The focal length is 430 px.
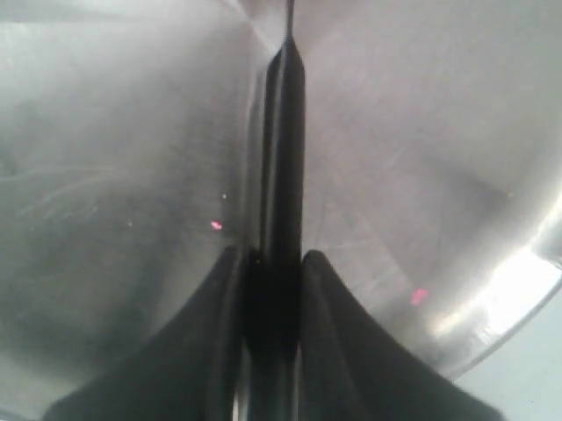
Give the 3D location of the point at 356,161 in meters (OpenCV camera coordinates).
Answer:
(0.024, -0.009, 0.136)

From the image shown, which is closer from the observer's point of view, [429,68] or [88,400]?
[88,400]

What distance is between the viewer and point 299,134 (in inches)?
4.72

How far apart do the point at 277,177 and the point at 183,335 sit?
0.052 meters

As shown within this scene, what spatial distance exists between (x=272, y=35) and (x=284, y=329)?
7.9cm

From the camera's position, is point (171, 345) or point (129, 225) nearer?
point (171, 345)

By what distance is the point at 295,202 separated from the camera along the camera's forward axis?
0.119m

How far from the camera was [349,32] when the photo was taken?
0.130 metres

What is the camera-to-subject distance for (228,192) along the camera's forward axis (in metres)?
0.127

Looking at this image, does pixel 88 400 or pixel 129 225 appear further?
pixel 129 225

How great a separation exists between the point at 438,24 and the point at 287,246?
3.25 inches

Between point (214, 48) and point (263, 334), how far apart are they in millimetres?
77

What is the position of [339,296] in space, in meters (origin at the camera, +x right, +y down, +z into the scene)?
(0.013, 0.023, 0.093)

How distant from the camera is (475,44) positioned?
137 mm

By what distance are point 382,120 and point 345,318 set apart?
0.236 ft

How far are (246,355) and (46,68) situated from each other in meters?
0.090

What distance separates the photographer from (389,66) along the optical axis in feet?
0.437

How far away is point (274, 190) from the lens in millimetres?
118

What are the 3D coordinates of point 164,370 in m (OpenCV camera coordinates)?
(-0.018, 0.028, 0.068)

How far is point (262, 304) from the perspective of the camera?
0.373 feet

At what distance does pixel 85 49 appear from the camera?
112mm
